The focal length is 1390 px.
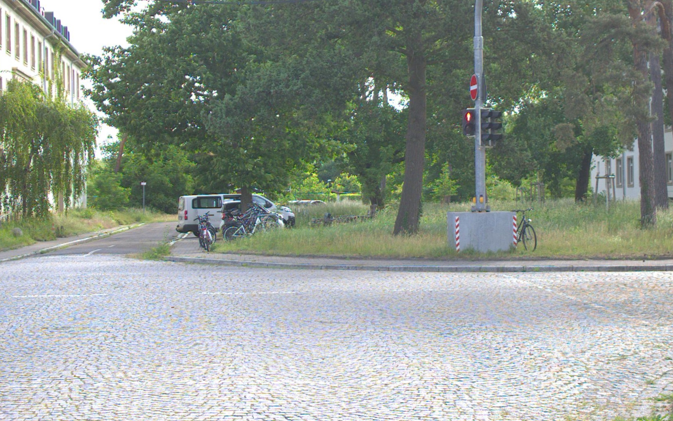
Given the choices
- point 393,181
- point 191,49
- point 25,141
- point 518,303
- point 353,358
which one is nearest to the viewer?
point 353,358

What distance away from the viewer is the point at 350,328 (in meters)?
16.0

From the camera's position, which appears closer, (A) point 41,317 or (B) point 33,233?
(A) point 41,317

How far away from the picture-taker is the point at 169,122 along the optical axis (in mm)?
50541

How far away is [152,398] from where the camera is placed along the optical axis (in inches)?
414

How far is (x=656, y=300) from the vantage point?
20284 mm

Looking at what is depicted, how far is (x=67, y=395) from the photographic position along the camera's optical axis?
10.8 metres

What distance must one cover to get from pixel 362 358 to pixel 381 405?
9.62ft

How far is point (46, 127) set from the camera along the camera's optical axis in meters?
61.2

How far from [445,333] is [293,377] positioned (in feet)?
13.6

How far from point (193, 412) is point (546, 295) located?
1206cm

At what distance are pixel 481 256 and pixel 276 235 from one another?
8848 mm

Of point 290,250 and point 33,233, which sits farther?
point 33,233

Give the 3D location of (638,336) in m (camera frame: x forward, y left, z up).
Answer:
(15.30, -3.31, -1.37)

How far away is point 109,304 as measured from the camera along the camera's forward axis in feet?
65.9

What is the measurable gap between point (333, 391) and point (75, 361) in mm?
3224

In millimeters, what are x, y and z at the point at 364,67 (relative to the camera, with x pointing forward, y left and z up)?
(35436, -719, 3610)

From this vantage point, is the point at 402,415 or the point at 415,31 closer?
the point at 402,415

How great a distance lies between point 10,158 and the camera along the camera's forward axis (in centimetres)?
6666

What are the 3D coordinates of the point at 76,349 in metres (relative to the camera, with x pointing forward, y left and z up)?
(14.00, 2.63, -1.39)

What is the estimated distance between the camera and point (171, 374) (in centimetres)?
1187

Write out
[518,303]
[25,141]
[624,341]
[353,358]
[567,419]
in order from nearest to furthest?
1. [567,419]
2. [353,358]
3. [624,341]
4. [518,303]
5. [25,141]

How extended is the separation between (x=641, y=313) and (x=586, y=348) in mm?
4380
